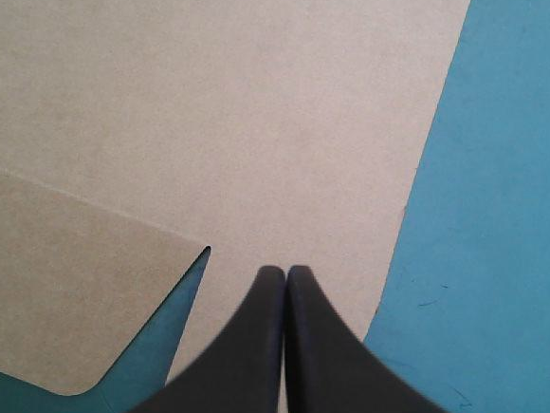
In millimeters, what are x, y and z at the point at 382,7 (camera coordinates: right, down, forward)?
(70, -130, 299)

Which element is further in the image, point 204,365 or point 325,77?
point 325,77

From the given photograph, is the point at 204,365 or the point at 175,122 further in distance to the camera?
the point at 175,122

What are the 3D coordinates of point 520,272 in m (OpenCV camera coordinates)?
(0.144, 0.038, 0.279)

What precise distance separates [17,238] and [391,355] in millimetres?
214

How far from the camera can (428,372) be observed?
265mm

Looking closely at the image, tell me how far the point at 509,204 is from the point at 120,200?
0.230 meters

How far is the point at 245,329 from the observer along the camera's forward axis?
0.291ft

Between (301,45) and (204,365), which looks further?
(301,45)

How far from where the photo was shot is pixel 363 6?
0.298 metres

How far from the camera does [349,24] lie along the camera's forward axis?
295mm

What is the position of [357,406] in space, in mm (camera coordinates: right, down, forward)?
(11, 27, 65)

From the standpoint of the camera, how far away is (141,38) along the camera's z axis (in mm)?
283

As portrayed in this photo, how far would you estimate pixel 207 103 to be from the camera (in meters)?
0.280

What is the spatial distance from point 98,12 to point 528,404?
338 millimetres

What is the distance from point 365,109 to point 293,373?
21.9cm

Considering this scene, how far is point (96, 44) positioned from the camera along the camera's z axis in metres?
0.280

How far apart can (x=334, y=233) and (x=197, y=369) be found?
204 millimetres

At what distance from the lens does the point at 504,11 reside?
0.304m

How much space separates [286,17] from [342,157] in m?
0.097

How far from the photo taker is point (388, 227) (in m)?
0.276
